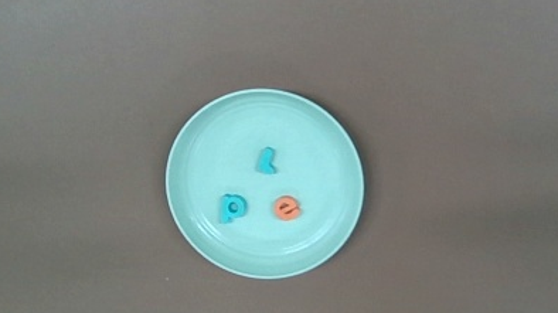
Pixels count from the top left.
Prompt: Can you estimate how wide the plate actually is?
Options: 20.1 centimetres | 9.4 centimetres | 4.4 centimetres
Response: 20.1 centimetres

